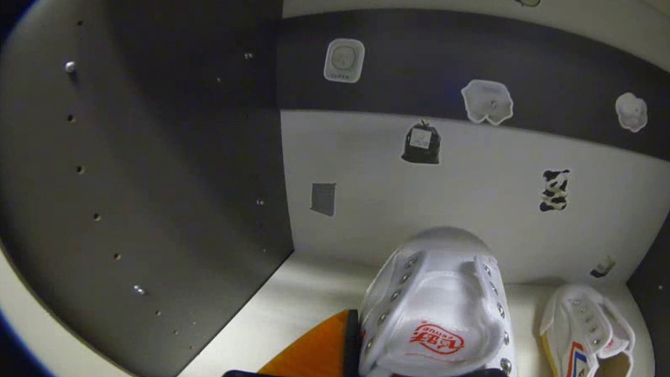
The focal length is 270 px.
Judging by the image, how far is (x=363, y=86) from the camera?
237mm

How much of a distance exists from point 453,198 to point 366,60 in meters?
0.175

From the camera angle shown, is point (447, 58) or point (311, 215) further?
point (311, 215)

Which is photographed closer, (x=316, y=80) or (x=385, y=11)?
(x=385, y=11)

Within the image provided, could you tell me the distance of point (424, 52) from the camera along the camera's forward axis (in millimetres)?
201

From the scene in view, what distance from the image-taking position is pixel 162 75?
138mm

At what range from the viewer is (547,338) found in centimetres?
15.1

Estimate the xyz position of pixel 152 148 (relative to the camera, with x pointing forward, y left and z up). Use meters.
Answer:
(0.147, 0.123, 0.029)

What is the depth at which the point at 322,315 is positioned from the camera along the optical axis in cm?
24.1

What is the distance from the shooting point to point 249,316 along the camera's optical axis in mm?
240

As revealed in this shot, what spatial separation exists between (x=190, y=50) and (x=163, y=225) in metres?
0.144

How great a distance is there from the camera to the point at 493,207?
9.15 inches

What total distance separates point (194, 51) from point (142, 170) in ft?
0.340

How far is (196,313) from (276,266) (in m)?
0.142

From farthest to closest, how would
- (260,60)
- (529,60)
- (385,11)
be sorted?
(260,60) → (385,11) → (529,60)

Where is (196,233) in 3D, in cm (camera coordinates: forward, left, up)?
(19.8, 11.5, -4.1)

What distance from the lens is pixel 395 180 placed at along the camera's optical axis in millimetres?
264
